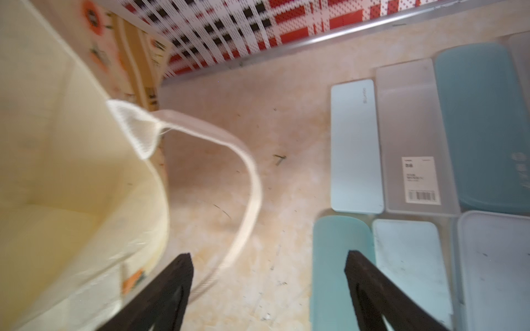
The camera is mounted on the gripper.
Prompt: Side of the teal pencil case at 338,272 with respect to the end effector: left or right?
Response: right

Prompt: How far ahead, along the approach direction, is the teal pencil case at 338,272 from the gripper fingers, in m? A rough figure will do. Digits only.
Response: 0.10

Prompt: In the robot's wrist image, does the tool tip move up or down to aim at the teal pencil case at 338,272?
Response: down

